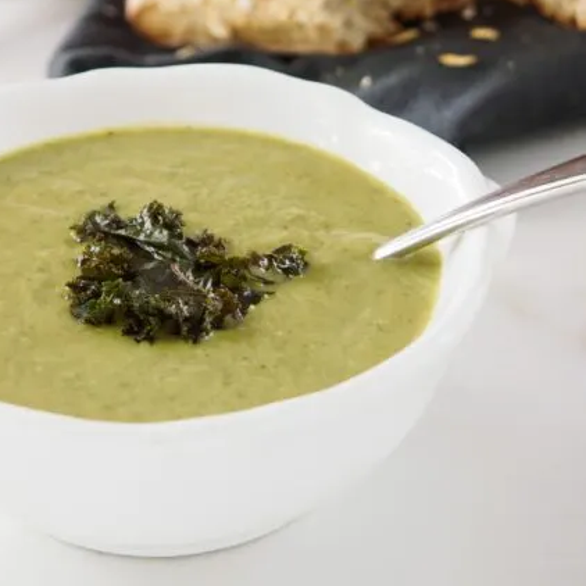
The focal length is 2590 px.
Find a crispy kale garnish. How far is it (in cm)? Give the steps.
Position in the image: (168, 277)
Edges: (77, 265), (302, 274)
Span in the image = √((302 - 77)² + (274 - 265)²) = 225 px
Real span ≈ 5.3 cm
Distance from the camera = focal length · real span / span in the image = 2590 · 5.3 / 225 = 61.0 cm
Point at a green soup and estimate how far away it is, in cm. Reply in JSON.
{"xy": [225, 186], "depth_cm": 64.2}
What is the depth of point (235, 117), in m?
0.663
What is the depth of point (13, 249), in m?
0.618
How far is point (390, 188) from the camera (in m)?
0.641
